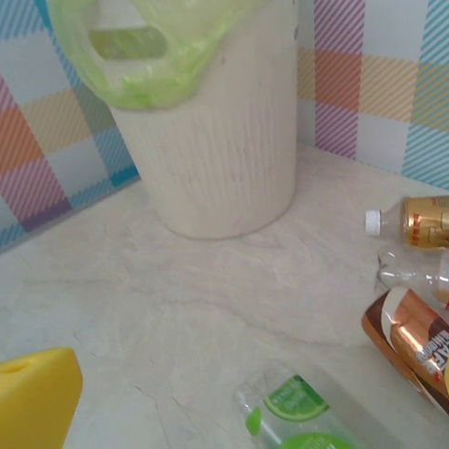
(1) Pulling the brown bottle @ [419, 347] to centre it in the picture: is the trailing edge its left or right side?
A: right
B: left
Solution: A
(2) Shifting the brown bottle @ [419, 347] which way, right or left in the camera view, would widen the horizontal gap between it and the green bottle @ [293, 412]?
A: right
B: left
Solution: A
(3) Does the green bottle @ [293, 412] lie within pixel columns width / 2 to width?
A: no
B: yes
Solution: B
